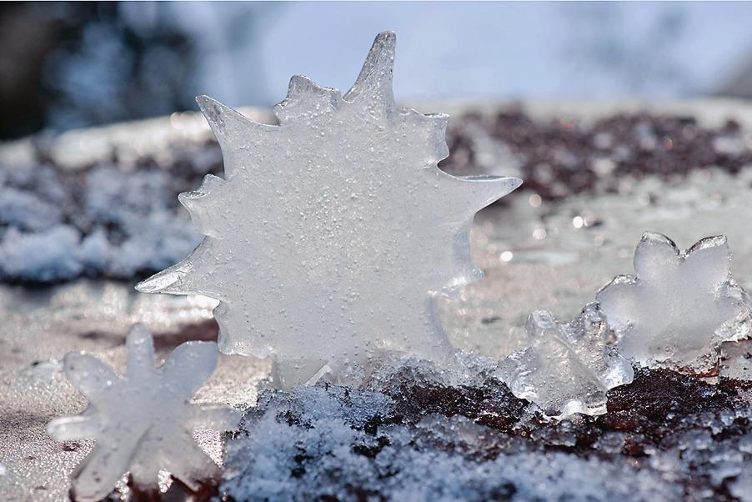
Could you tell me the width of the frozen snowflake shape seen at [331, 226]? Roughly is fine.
82 mm or so.
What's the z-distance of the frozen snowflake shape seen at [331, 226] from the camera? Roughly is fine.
271 mm from the camera.
